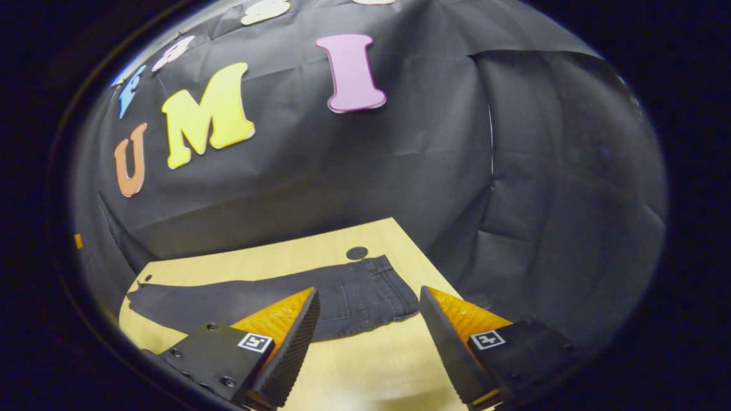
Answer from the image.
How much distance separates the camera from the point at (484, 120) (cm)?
53.5 cm.
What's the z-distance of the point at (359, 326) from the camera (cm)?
24.7 cm.
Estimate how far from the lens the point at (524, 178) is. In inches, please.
20.0 in.
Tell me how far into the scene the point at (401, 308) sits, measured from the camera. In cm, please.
26.8 cm.
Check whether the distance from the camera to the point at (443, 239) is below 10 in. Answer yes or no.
No.
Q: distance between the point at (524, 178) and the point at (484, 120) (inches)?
10.3 in.
